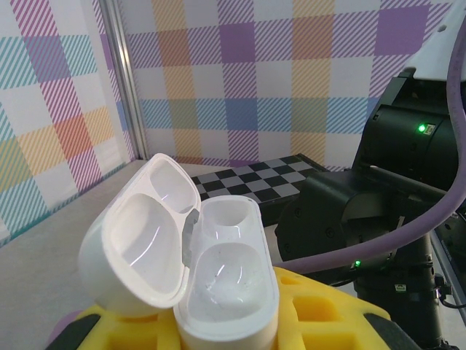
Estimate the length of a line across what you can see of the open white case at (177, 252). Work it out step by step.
Real span ≈ 4.0 cm
Edges: (100, 214), (278, 303)
Apparent span = √((278 − 100)² + (303 − 214)²) = 199 px
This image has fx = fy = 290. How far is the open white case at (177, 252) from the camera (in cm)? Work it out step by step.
Distance from the camera = focal length × real span / apparent span = 290 × 4.0 / 199 = 5.8 cm
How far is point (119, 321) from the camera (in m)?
0.06
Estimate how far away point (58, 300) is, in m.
0.39
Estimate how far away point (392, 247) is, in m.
0.12
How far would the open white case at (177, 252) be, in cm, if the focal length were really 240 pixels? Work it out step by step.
Distance from the camera = focal length × real span / apparent span = 240 × 4.0 / 199 = 4.8 cm
